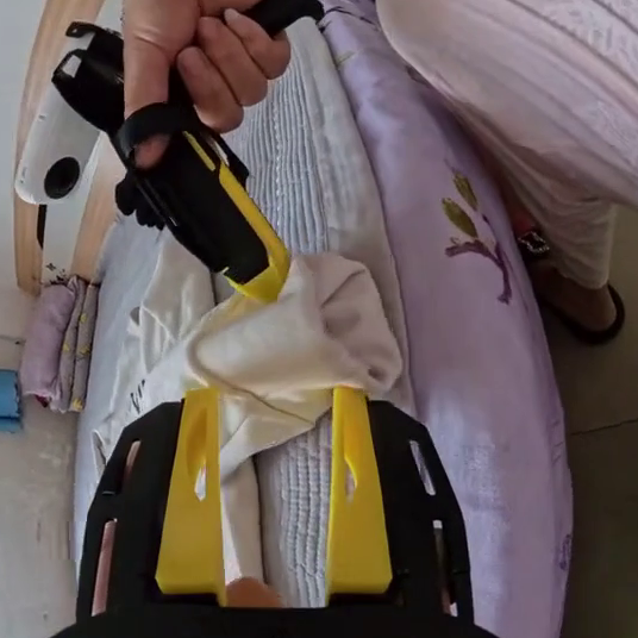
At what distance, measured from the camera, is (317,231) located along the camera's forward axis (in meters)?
0.300

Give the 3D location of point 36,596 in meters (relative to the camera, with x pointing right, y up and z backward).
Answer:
(-1.589, -1.500, -1.005)

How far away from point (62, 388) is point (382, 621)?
1.755 meters

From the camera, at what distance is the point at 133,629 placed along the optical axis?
3.4 cm

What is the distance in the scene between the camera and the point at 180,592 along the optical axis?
48 mm

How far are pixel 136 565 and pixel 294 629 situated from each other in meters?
0.037

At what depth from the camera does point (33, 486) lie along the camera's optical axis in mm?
1287

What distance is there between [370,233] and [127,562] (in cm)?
24.9

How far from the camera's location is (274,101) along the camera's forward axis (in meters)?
0.450

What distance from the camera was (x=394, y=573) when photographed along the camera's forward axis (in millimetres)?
57

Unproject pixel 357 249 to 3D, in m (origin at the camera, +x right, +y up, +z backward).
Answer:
(0.030, 0.054, -0.259)

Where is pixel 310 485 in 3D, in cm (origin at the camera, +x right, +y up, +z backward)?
(-0.5, -12.2, -22.9)

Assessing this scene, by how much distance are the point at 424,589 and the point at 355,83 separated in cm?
44.0

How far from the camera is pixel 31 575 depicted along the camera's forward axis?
1052mm

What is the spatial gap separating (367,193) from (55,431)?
2.104 meters

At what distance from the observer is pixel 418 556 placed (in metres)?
0.060

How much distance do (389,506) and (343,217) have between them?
247 millimetres

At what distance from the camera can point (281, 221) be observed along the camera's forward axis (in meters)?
0.344
